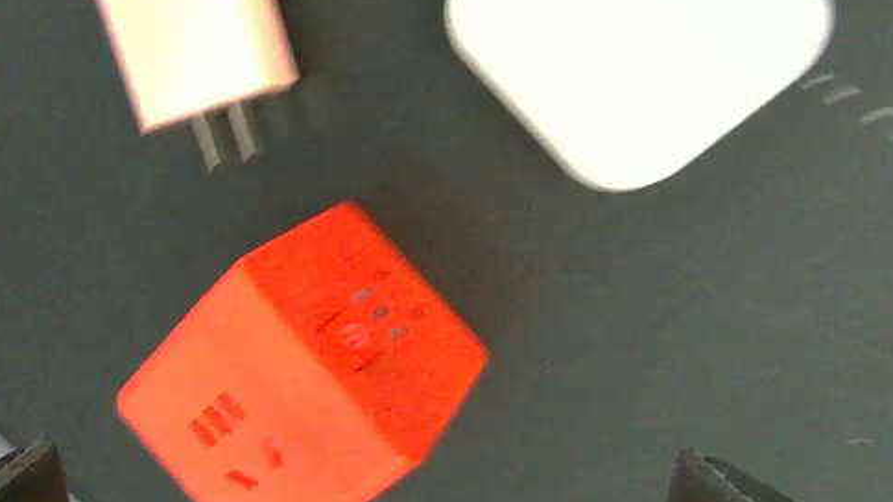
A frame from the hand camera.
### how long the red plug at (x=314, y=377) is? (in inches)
3.2 in

